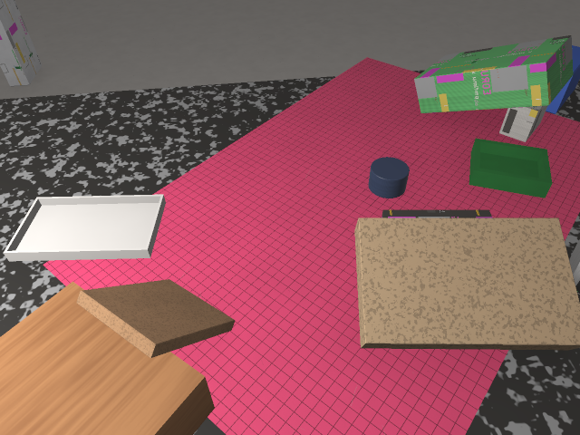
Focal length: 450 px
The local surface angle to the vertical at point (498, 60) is 66 degrees.
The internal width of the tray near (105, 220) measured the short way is 0.069 metres.
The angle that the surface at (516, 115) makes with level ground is 90 degrees.
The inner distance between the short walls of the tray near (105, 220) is 0.121 metres.
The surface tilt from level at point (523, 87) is 90 degrees.
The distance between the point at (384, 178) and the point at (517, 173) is 0.149 metres.
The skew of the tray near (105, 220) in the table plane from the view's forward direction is 90 degrees.
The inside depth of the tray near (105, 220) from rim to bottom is 0.009 metres.
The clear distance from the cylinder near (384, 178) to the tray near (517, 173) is 0.066 metres.
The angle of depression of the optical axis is 44 degrees.
